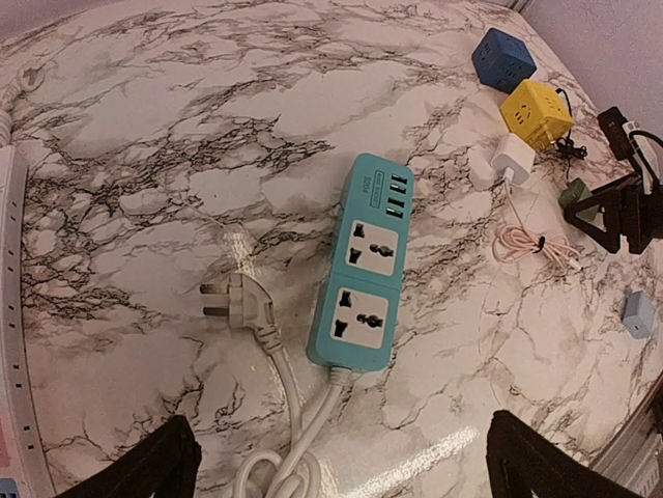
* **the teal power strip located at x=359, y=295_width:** 4.9cm
